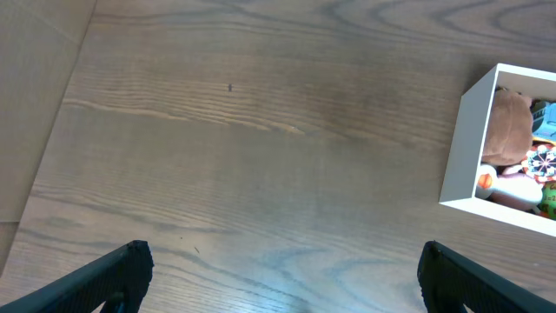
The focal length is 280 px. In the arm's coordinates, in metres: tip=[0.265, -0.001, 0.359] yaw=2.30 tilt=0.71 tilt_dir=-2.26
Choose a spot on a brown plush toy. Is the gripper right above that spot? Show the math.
Brown plush toy: at (508, 142)
Where the gripper would land: (307, 233)
Gap right in the image ≈ 0.269 m
Gap up in the image ≈ 0.121 m
Image right, in the arm's axes = (cos(yaw), sin(yaw)) = (cos(2.30), sin(2.30)) = (-0.666, 0.746)
Image up, in the arm's axes = (-sin(yaw), cos(yaw)) = (-0.746, -0.666)
Move = gap right × image right + gap up × image up = 0.269 × (-0.666, 0.746) + 0.121 × (-0.746, -0.666) = (-0.269, 0.120) m
Target = tip + move = (0.265, -0.001) + (-0.269, 0.120) = (-0.004, 0.119) m
Length of the move = √((-0.269)² + 0.120²) = 0.295 m
Lined up (within 0.02 m)? 0.295 ≥ 0.02, so no
